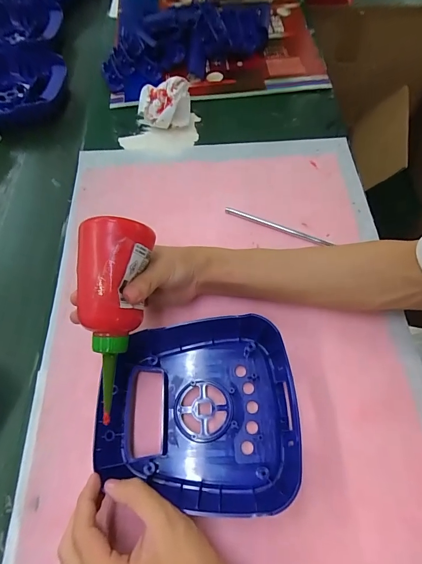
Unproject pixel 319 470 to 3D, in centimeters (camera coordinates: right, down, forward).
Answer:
(10.5, 18.2, 33.0)

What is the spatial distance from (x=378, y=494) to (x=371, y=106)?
3.918 ft

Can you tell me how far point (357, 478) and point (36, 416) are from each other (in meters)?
0.32

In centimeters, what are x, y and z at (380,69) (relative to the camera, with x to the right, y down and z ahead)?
(51.7, -64.6, 103.9)

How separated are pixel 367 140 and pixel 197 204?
1094 millimetres

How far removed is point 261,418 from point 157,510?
0.12 metres

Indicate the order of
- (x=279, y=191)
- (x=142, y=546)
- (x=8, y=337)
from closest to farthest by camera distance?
(x=142, y=546), (x=8, y=337), (x=279, y=191)

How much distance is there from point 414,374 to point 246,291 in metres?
0.19

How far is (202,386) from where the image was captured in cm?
34.0

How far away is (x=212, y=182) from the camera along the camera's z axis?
0.47 m

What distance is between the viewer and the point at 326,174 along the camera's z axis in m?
0.48

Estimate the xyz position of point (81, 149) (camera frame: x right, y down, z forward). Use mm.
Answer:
(-194, -199, 513)

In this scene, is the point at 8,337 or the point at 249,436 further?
the point at 8,337

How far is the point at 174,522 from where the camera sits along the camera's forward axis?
256 millimetres

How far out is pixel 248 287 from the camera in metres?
0.37

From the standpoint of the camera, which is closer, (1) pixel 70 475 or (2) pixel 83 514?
(2) pixel 83 514

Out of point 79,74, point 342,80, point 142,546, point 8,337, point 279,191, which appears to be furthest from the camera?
point 342,80

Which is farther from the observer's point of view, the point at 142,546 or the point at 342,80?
the point at 342,80

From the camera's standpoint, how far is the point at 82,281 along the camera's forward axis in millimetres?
280

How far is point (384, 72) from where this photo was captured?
1.05 m

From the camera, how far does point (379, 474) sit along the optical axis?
321 millimetres

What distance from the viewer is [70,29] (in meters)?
0.65

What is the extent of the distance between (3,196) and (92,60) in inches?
13.65
